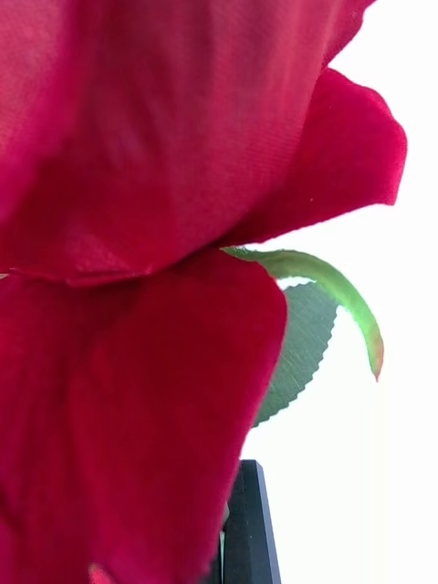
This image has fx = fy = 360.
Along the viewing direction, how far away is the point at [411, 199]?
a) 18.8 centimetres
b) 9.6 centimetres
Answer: a) 18.8 centimetres
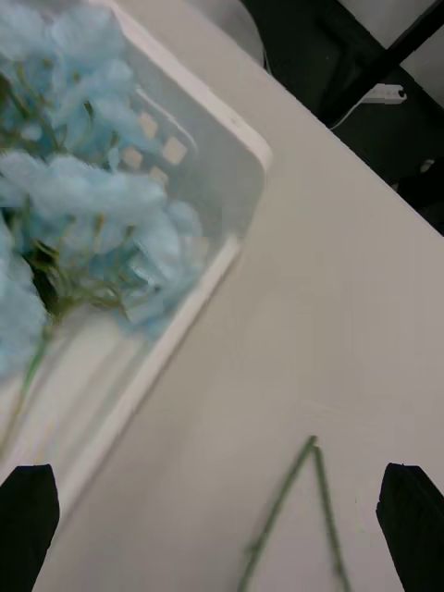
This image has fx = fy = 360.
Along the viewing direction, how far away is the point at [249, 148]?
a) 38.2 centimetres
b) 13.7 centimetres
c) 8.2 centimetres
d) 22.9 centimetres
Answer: d) 22.9 centimetres
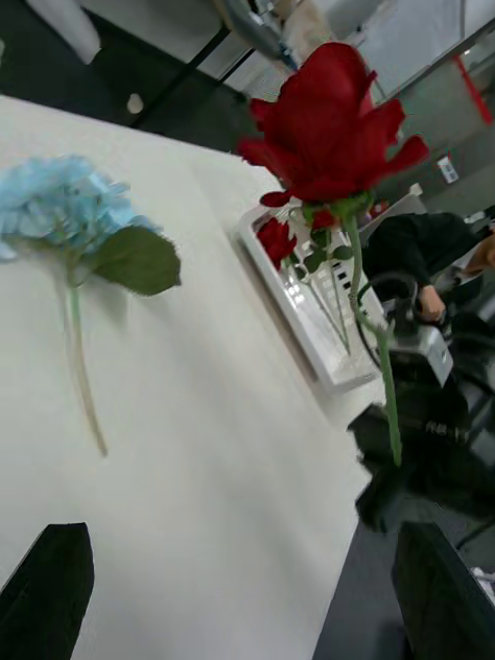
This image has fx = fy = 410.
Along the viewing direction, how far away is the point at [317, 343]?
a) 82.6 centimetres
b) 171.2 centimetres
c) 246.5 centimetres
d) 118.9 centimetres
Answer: a) 82.6 centimetres
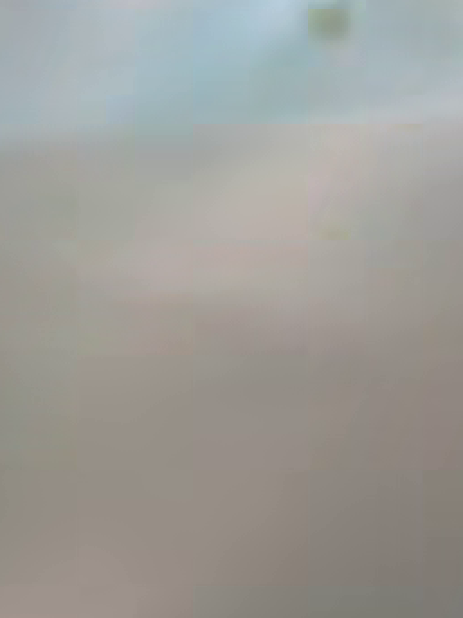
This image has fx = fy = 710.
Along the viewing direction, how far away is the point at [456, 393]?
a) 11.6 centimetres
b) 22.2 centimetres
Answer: a) 11.6 centimetres
